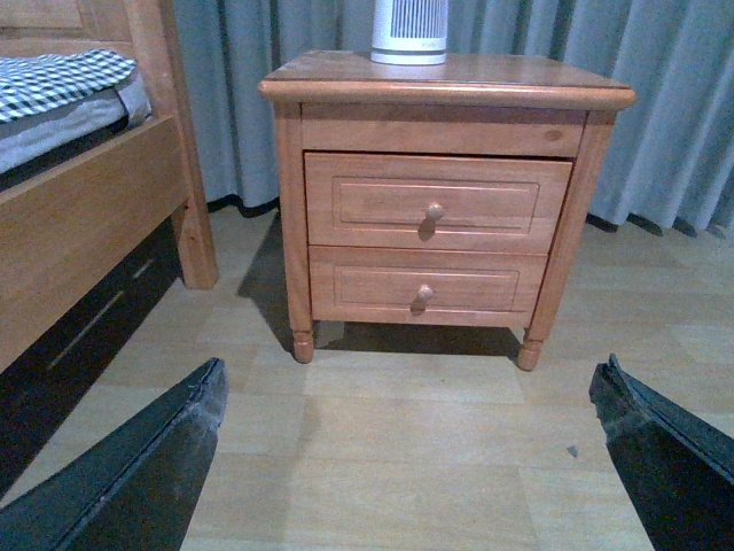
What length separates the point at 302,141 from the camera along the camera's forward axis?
1.972ft

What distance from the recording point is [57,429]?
2.206ft

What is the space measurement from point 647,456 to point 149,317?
3.199 feet

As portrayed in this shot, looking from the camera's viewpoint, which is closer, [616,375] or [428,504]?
[616,375]

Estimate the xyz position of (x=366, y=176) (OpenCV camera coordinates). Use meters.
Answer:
(0.000, -0.145, 0.630)

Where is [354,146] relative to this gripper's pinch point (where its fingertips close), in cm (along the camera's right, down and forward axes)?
(-2.4, -20.0, 50.1)

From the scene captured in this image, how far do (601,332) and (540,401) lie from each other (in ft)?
0.86

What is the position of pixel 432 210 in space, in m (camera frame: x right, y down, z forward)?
(0.094, -0.101, 0.648)

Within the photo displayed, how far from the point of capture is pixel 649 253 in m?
1.22

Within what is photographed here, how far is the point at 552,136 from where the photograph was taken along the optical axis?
0.59 metres

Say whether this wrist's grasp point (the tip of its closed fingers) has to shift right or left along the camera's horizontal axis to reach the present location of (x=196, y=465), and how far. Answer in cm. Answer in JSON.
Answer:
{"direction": "left", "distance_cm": 4.2}

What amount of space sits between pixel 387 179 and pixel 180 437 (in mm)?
580

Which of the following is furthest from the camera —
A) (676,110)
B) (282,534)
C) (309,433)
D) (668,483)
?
(676,110)

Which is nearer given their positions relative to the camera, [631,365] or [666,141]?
[631,365]

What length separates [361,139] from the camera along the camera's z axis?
598mm

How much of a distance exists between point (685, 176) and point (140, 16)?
1.32 metres

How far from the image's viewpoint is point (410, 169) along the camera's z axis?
2.048ft

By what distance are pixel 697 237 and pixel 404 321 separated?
1078 mm

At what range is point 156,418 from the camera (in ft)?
0.26

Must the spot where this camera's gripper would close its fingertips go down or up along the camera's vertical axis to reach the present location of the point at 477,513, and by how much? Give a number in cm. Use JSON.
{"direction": "down", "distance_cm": 27.7}

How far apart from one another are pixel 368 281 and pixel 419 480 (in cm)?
29.5

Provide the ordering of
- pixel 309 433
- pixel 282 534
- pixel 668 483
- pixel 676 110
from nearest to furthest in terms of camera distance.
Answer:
1. pixel 668 483
2. pixel 282 534
3. pixel 309 433
4. pixel 676 110

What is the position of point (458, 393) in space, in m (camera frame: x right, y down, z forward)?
(0.155, 0.187, 0.773)

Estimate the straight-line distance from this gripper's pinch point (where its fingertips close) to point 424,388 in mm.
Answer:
702

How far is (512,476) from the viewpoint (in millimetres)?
632

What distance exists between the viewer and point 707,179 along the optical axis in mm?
1265
